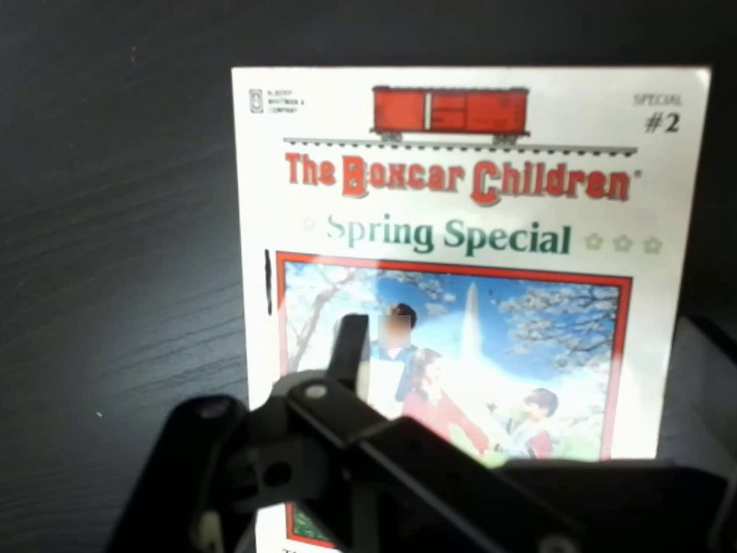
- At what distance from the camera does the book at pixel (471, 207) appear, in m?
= 0.170
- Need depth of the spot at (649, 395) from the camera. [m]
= 0.169
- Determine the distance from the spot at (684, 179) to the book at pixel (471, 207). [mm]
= 60
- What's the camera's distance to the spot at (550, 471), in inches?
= 3.7
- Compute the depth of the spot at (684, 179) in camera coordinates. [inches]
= 5.9
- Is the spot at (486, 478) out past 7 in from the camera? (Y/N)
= N
